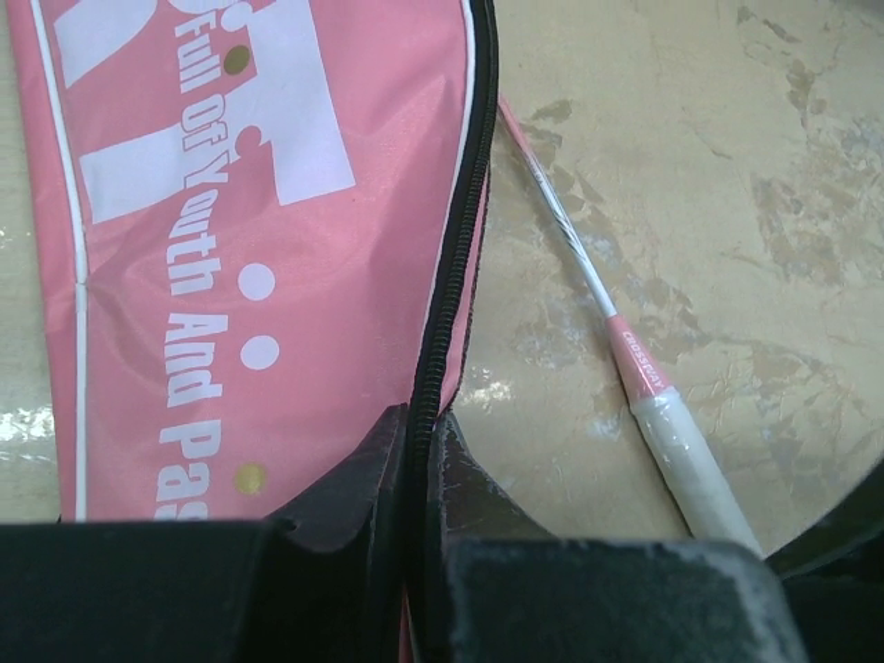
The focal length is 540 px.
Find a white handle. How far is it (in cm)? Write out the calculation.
Position in the image: (695, 479)
Opposite edges: (671, 492), (719, 468)
Span in pixels = √((719 - 671)² + (492 - 468)²) = 54 px
True span ≈ 2.6 cm
Depth = focal length · true span / span in pixels = 540 · 2.6 / 54 = 26.0 cm
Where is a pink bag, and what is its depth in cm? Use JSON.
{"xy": [258, 171], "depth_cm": 17.6}
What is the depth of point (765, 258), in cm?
35.2
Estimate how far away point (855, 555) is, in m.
0.130
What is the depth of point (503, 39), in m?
0.324
